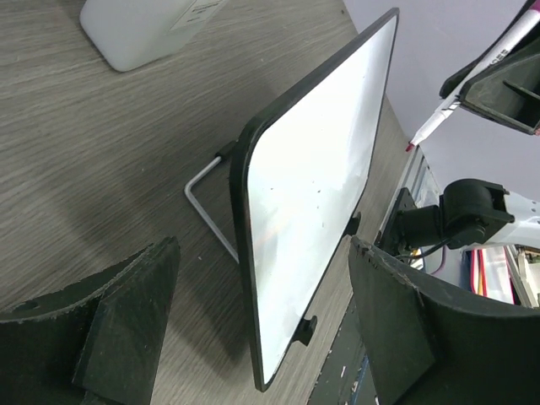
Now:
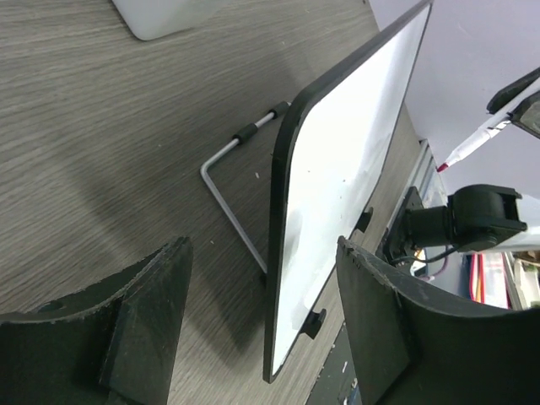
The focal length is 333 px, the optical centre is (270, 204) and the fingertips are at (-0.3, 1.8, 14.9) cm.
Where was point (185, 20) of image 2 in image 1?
[161, 48]
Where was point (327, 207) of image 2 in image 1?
[302, 218]
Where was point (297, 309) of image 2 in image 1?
[288, 316]
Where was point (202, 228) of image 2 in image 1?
[189, 245]
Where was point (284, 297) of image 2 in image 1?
[265, 307]
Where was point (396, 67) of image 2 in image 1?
[370, 78]
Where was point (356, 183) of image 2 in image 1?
[345, 188]
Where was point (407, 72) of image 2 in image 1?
[379, 81]
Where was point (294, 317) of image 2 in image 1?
[285, 325]
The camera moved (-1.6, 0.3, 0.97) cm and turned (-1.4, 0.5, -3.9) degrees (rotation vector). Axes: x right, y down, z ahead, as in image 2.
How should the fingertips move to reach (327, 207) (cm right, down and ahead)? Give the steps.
Match in image 1: (302, 218)
Lens distortion: small
Without the rotation = (302, 218) rotated by (1.4, -0.5, 3.9) degrees = (298, 212)
Disparity in x = 298 - 327 = -29 px
Pixels from centre = 298 - 270 = 28 px
Depth = (focal length * move right - pixels from centre * move ahead) / disparity = (333 * (-1.6) - 28 * 0.97) / (-29) = (-532.8 - 27.16) / (-29) = -559.96 / (-29) = 19.3 cm
Right of the camera = (x - centre x) * depth / focal length = (327 - 270) * 19.3 / 333 = 3.3 cm
Down from the camera = (y - centre y) * depth / focal length = (207 - 204) * 19.3 / 333 = 0.2 cm
From the fingertips = (right, down, depth) - fingertips = (3.3, 0.2, 19.3) - (-0.3, 1.8, 14.9) = (3.6, -1.6, 4.4) cm
Between the fingers? no
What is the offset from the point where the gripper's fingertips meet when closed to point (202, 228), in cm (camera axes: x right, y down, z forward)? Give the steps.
Match in image 1: (189, 245)
Lens distortion: small
Without the rotation = (189, 245) rotated by (1.4, -0.5, 3.9) degrees = (184, 231)
Disparity in x = 184 - 202 = -18 px
Pixels from centre = 184 - 270 = -86 px
Depth = (focal length * move right - pixels from centre * move ahead) / disparity = (333 * (-1.6) - (-86) * 0.97) / (-18) = (-532.8 - (-83.42)) / (-18) = -449.38 / (-18) = 25.0 cm
Right of the camera = (x - centre x) * depth / focal length = (202 - 270) * 25.0 / 333 = -5.1 cm
Down from the camera = (y - centre y) * depth / focal length = (228 - 204) * 25.0 / 333 = 1.8 cm
From the fingertips = (right, down, depth) - fingertips = (-5.1, 1.8, 25.0) - (-0.3, 1.8, 14.9) = (-4.8, 0.0, 10.1) cm
Between the fingers? no
